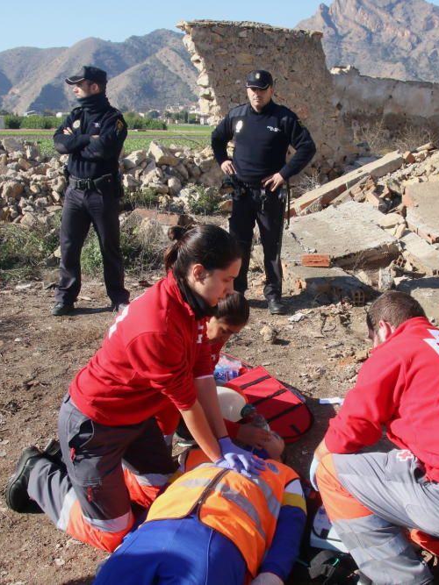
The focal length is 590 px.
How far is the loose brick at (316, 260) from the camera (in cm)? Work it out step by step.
Endpoints: (300, 260), (331, 260)
Physical span ≈ 30.6 cm
Span in pixels = 331 - 300 = 31 px
Depth = focal length × physical span / span in pixels = 590 × 30.6 / 31 = 582.4 cm
